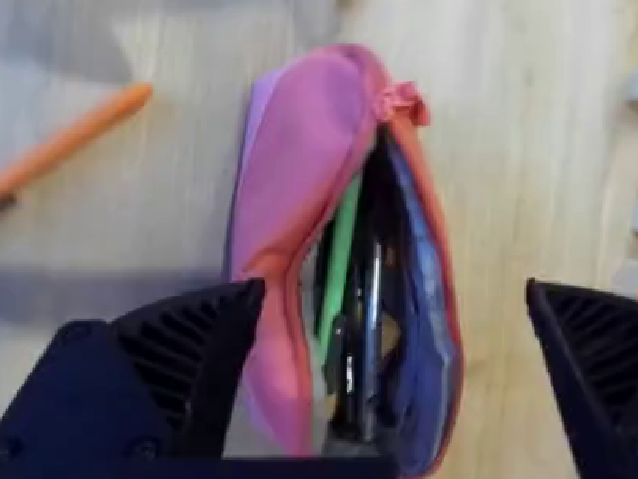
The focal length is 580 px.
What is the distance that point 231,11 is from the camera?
1.065 ft

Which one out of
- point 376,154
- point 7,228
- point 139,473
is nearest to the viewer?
point 139,473

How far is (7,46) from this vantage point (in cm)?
29.4

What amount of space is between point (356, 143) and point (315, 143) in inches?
0.88

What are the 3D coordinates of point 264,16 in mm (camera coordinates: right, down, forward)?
(-30, -125, 330)

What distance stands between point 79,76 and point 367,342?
19.8 cm

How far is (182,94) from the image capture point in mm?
319

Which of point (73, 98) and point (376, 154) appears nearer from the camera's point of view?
point (376, 154)

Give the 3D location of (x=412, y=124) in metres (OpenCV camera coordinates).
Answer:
(0.044, -0.054, 0.268)

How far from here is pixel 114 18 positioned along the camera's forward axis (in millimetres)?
307

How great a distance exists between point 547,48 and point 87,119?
0.979 feet

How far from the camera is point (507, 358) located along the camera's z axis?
390mm

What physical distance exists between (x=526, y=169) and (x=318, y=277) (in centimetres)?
18.4

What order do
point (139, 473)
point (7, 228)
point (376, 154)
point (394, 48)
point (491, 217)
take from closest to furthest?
1. point (139, 473)
2. point (376, 154)
3. point (7, 228)
4. point (394, 48)
5. point (491, 217)

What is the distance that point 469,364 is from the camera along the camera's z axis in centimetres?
38.1

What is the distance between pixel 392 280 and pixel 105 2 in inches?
8.01

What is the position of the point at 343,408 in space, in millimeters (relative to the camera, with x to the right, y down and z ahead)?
(14, 92, 313)

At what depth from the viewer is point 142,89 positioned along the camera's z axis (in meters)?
0.308

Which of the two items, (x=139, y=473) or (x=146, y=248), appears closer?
(x=139, y=473)

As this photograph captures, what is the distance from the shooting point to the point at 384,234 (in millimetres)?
304

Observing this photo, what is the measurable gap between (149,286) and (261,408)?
0.289ft

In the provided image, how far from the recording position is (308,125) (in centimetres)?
27.5

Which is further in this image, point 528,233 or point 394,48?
point 528,233
